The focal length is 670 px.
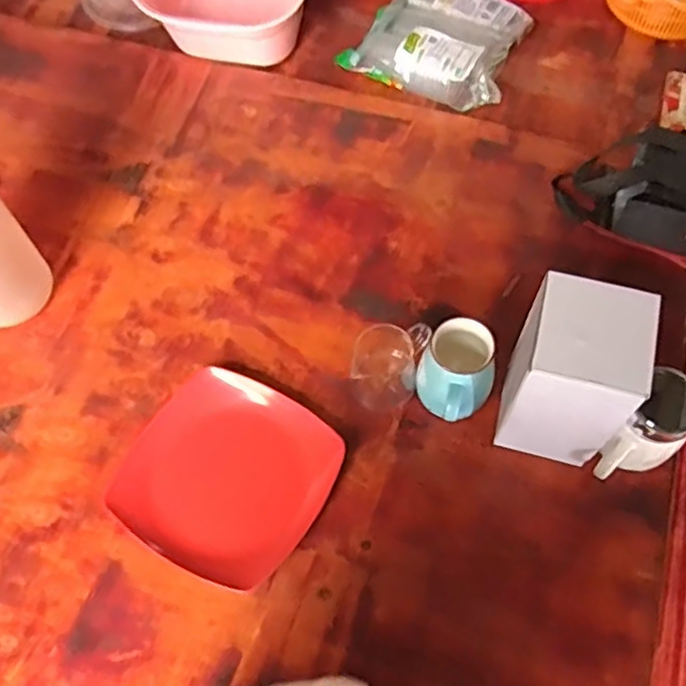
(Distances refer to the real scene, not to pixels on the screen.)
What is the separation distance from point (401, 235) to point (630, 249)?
0.965 ft

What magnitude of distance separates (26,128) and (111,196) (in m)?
0.177

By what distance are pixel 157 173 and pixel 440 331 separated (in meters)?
0.480

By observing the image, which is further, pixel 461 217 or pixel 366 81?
pixel 366 81

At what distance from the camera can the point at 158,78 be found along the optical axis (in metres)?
1.028

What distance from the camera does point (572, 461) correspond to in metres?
0.700

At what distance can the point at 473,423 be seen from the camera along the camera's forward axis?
29.44 inches

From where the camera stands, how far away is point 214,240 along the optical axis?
2.925 feet

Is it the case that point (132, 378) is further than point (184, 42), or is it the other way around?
point (184, 42)

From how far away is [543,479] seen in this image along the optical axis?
703mm

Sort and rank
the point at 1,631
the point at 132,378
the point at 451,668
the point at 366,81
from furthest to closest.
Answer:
the point at 366,81, the point at 132,378, the point at 1,631, the point at 451,668

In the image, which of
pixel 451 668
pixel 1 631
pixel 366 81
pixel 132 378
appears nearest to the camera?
pixel 451 668

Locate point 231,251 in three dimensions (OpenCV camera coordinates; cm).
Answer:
(-13.8, -11.3, 88.3)

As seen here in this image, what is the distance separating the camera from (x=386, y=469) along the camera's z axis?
0.728 m

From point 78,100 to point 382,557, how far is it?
77.4 cm

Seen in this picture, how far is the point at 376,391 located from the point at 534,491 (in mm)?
212

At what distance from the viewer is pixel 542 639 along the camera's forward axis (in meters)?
0.625

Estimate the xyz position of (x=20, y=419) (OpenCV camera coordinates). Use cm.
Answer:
(-36.3, 9.1, 79.4)

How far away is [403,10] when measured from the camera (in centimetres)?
102.6

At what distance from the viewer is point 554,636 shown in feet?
2.051

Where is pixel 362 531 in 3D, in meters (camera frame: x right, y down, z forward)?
(0.022, 0.202, 0.699)

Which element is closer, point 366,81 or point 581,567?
point 581,567

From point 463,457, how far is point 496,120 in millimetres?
507
